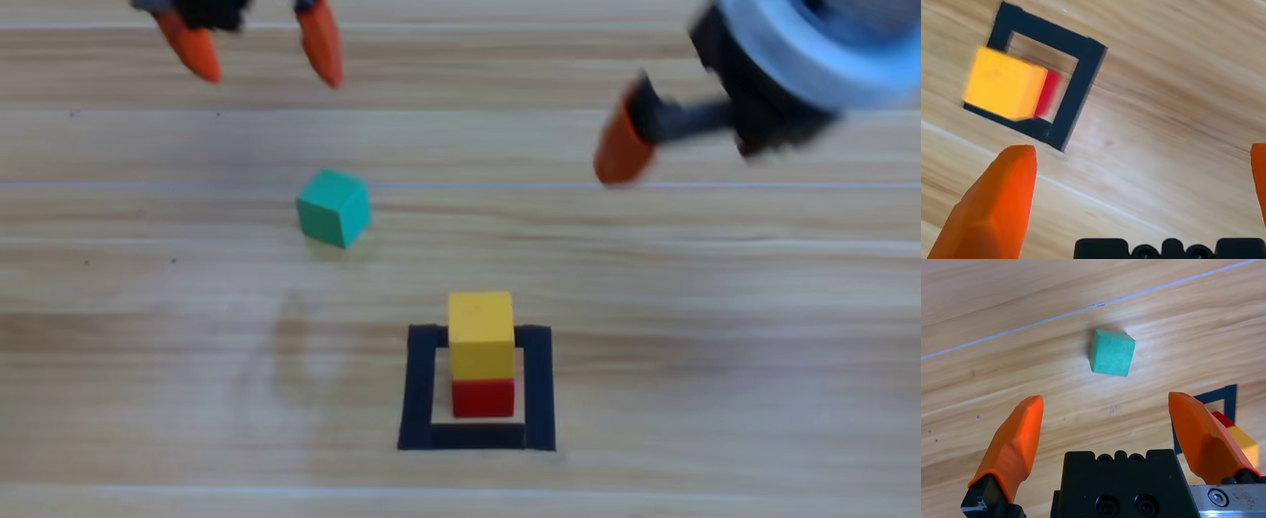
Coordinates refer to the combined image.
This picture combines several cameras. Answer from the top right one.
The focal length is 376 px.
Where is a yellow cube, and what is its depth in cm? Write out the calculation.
Location: (1006, 84)
Opposite edges: (971, 74), (1039, 97)
Span in the image = √((1039 - 971)² + (97 - 74)²) = 72 px
True span ≈ 5.1 cm
Distance = focal length · true span / span in the image = 376 · 5.1 / 72 = 26.6 cm
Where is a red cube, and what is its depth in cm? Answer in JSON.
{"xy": [1049, 94], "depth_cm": 31.8}
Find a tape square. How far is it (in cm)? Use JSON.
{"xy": [1082, 81], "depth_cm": 33.2}
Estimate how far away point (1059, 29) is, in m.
0.33
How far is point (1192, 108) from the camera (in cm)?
32.8
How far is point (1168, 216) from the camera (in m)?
0.34
